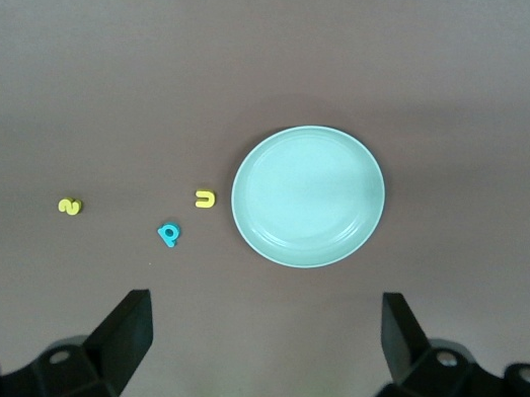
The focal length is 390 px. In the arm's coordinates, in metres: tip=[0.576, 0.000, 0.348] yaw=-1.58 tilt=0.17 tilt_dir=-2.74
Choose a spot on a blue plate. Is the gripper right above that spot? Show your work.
Blue plate: at (308, 187)
Going straight down, the gripper lands at: (265, 132)
Gap right in the image ≈ 0.055 m
Gap up in the image ≈ -0.075 m
Image right, in the arm's axes = (cos(yaw), sin(yaw)) = (cos(-1.58), sin(-1.58)) = (-0.009, -1.000)
Image up, in the arm's axes = (-sin(yaw), cos(yaw)) = (1.000, -0.009)
Move = gap right · image right + gap up · image up = 0.055 · (-0.009, -1.000) + (-0.075) · (1.000, -0.009) = (-0.075, -0.054) m
Goal = tip + move = (0.576, 0.000) + (-0.075, -0.054) = (0.501, -0.054) m
Length of the move = √((-0.075)² + (-0.054)²) = 0.092 m
Lined up (within 0.02 m)? 0.092 ≥ 0.02, so no
